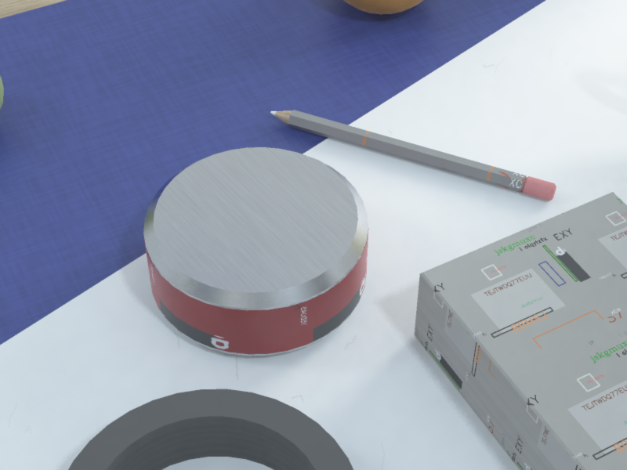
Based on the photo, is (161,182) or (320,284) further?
(161,182)

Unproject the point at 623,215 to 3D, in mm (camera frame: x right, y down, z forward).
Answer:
(116, -7, 460)

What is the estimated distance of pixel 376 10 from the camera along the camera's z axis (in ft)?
1.943

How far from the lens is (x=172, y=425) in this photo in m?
0.411

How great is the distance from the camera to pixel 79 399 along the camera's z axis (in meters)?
0.446

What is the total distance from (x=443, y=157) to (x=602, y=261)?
10.4 centimetres

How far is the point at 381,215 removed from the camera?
0.511m

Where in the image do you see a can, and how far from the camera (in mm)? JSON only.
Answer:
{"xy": [257, 251], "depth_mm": 449}

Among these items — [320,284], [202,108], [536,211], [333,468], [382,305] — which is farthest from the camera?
[202,108]

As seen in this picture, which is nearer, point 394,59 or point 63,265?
point 63,265

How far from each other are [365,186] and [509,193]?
0.061 m

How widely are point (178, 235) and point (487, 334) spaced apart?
120mm

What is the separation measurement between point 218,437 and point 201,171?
111 millimetres

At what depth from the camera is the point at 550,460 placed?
0.400 metres

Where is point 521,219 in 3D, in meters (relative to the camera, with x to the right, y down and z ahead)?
(0.086, -0.006, 0.510)

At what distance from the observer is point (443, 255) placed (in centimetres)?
49.5

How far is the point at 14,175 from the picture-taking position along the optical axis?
52.9 centimetres

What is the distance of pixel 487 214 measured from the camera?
512 mm
